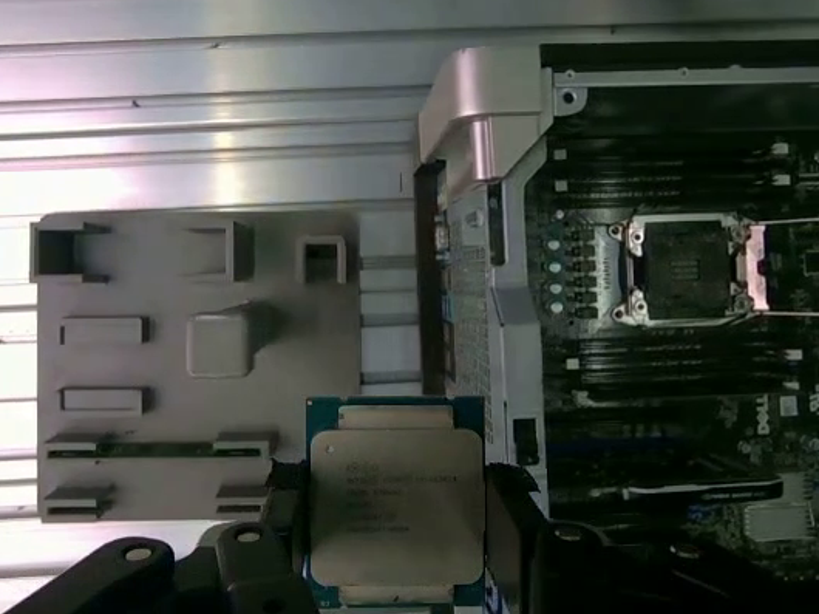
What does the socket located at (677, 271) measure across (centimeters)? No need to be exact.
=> roughly 6 centimeters
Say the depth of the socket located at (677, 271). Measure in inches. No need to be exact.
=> roughly 16 inches
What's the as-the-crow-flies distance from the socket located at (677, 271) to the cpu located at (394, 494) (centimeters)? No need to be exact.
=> roughly 33 centimeters
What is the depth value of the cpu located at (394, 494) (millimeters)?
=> roughly 150 millimeters
